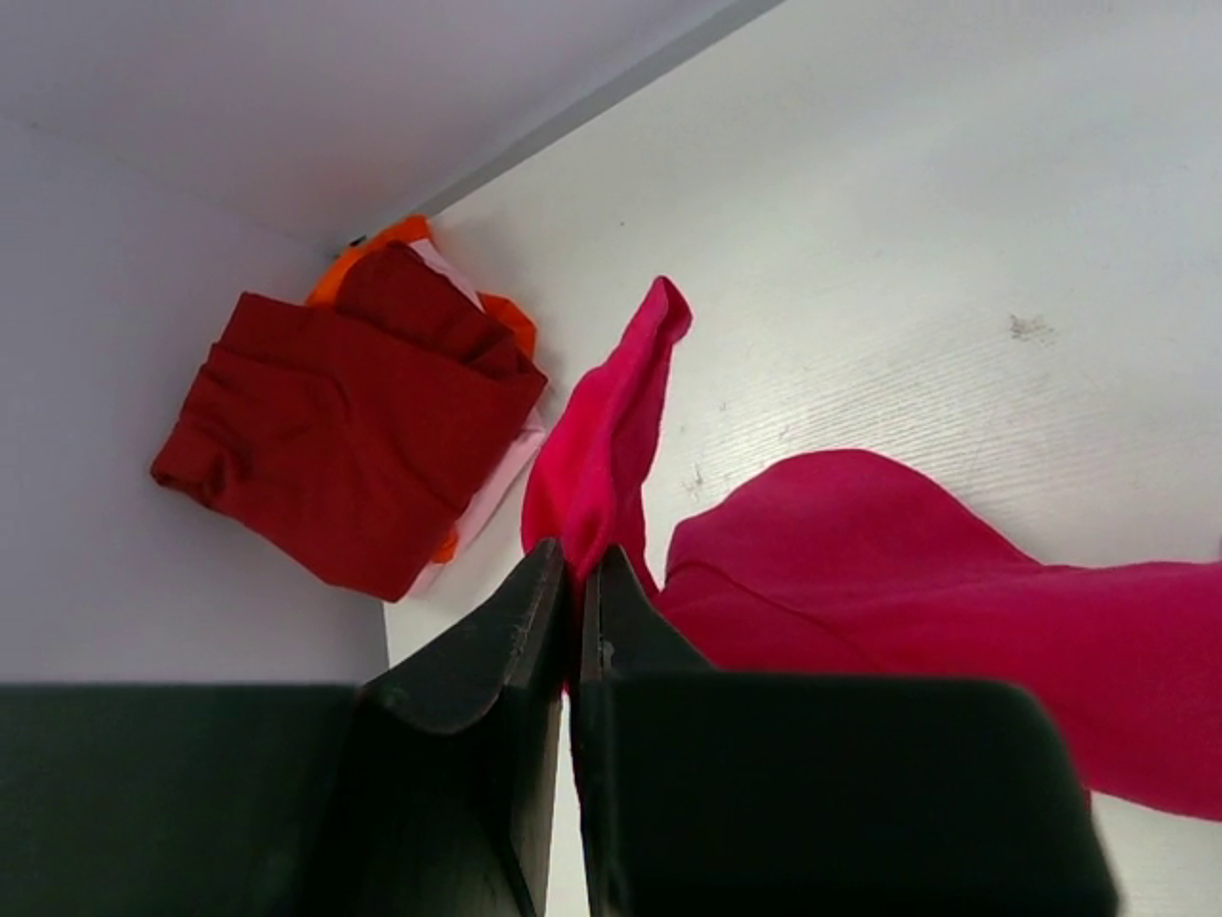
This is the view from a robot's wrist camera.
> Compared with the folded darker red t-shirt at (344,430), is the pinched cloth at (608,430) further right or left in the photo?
Right
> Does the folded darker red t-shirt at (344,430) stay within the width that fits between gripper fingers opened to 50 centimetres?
Yes
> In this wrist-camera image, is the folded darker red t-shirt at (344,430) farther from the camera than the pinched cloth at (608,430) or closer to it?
Farther
